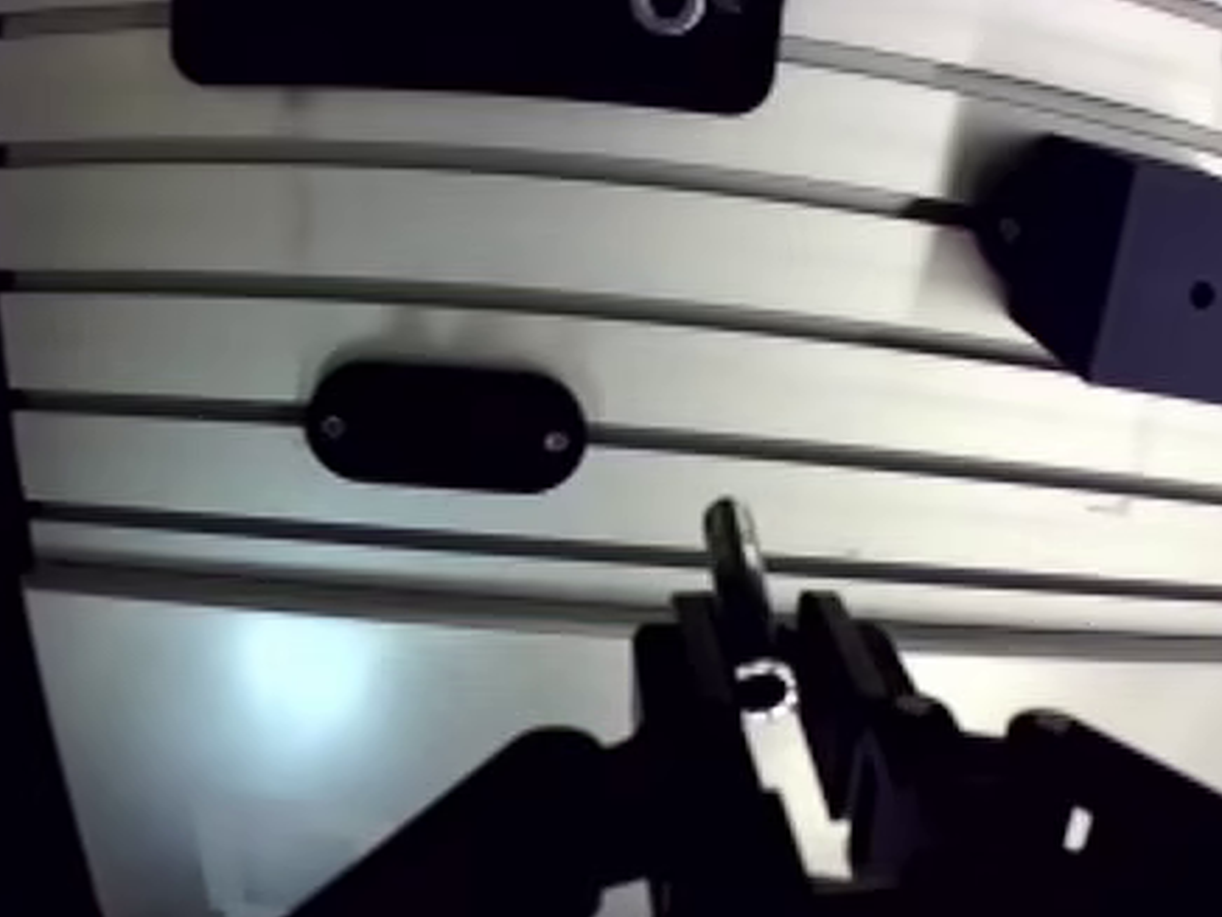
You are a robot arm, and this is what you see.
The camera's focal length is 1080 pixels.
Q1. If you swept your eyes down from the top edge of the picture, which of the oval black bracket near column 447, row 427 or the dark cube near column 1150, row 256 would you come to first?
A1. the dark cube

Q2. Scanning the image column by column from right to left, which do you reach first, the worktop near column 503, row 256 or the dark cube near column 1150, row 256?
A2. the dark cube

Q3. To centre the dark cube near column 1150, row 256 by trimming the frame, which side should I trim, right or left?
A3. left

